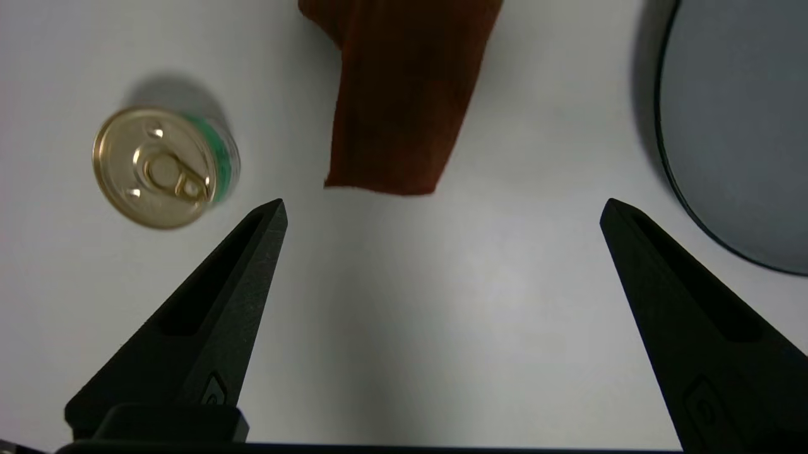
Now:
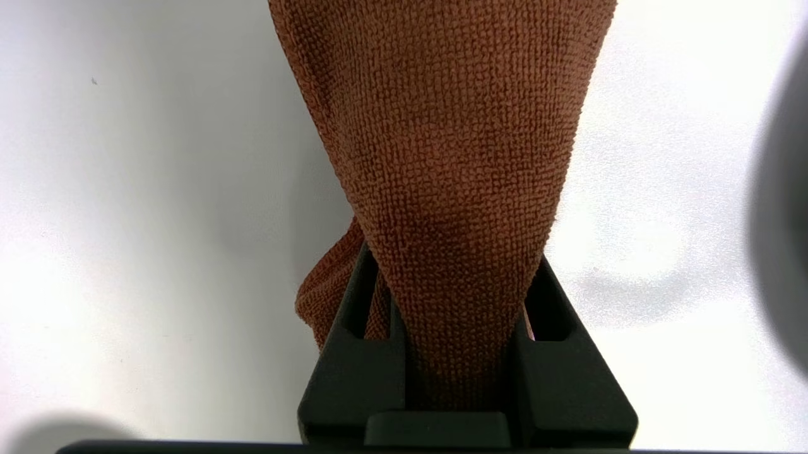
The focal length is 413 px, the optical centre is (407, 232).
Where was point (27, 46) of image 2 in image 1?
out of view
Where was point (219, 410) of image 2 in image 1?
[275, 128]
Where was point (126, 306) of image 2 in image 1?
[238, 32]
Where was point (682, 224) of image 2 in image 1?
[615, 76]
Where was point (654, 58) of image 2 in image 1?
out of view
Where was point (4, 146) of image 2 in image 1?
out of view
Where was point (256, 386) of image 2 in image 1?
[306, 117]
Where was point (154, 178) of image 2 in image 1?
out of view
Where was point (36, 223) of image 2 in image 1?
out of view
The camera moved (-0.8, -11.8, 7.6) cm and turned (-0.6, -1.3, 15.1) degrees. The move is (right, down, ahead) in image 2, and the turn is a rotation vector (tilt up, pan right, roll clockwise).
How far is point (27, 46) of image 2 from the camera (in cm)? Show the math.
Match in image 1: out of view, so can't triangulate
Depth by eye ≈ 13.8 cm
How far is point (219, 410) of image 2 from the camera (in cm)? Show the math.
Match in image 1: (275, 128)
Lens distortion: small
Corrected for the turn = (275, 128) rotated by (0.6, 1.3, -15.1) degrees = (262, 161)
Disparity in y = 161 - 410 = -249 px
Pixels from centre = 161 - 232 = -71 px
Depth = (focal length * move down - pixels from centre * move ahead) / disparity = (413 * (-11.8) - (-71) * 7.6) / (-249) = (-4873.4 - (-539.6)) / (-249) = -4333.8 / (-249) = 17.4 cm
